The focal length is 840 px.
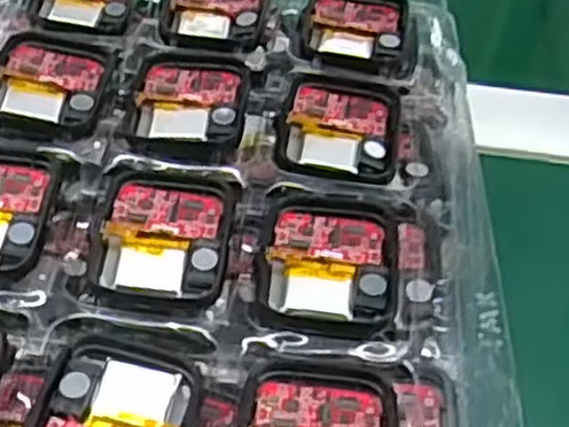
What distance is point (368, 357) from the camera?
8.37 inches

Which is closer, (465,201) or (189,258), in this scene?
(189,258)

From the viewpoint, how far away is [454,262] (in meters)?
0.251

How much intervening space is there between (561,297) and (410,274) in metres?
0.095

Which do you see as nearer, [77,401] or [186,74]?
[77,401]

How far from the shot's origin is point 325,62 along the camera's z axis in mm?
292

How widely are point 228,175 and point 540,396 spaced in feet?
0.427

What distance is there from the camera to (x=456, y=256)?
252 millimetres

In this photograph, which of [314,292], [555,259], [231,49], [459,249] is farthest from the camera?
[555,259]

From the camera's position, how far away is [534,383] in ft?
0.951

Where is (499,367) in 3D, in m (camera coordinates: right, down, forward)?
(0.057, 0.041, 0.227)

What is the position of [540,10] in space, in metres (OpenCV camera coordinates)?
(0.233, -0.185, 0.786)

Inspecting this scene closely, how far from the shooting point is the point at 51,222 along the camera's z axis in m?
0.234

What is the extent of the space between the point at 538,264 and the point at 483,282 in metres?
0.081

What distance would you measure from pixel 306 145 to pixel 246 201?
34 mm

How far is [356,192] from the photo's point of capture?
0.828 feet

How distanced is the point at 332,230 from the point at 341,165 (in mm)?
28

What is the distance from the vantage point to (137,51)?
28.4cm

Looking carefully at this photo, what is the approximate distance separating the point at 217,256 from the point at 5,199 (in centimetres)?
6.4

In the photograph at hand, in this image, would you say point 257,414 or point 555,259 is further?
point 555,259

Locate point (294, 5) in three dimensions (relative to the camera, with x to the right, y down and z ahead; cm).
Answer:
(0.3, -7.7, 30.9)

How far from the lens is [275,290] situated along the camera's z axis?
228 millimetres

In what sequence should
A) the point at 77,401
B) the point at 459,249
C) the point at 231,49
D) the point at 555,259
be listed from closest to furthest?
the point at 77,401 < the point at 459,249 < the point at 231,49 < the point at 555,259
